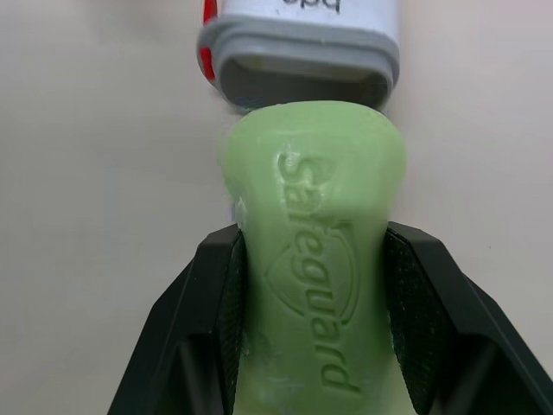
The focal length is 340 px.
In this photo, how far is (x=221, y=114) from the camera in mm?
116

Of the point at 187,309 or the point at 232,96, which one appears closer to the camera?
the point at 187,309

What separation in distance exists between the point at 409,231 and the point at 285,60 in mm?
59

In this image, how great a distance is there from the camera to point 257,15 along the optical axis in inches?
3.55

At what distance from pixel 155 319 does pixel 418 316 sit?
5.0 cm

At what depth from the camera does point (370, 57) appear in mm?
92

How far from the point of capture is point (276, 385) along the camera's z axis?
7.6 centimetres

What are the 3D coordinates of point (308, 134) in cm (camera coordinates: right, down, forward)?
(0.7, -1.8, 8.2)

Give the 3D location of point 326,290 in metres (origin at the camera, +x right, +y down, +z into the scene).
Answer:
(0.011, 0.018, 0.075)

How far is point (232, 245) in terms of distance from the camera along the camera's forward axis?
72mm

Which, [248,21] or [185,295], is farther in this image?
[248,21]

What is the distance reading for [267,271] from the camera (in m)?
0.076

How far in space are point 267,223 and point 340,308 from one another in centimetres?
2.5

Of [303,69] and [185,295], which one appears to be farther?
[303,69]

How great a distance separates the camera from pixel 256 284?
0.078 meters

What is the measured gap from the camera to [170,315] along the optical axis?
0.061 m

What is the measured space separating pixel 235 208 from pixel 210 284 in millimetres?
27

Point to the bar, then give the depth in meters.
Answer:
(320, 251), 0.075 meters
